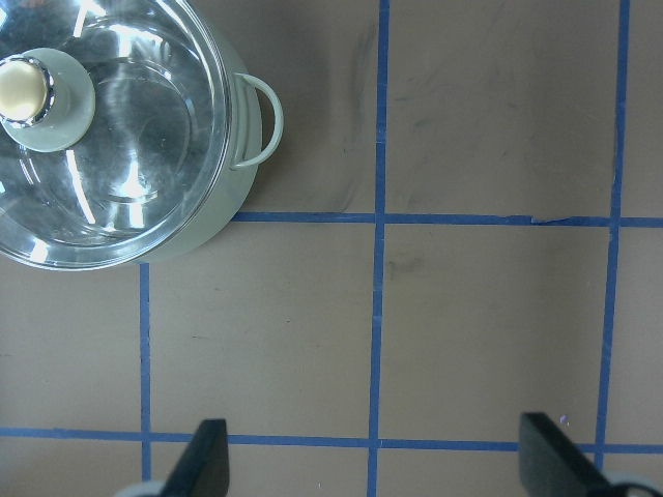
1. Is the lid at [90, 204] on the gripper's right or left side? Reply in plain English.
To grasp the lid at [90, 204], the jaws have to slide left.
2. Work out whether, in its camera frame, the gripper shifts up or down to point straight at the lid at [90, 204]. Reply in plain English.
For the jaws to point directly at the lid at [90, 204], the camera frame direction is up.
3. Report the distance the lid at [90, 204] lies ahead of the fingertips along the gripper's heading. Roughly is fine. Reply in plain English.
The approach depth from the fingertips to the lid at [90, 204] is about 9 inches.
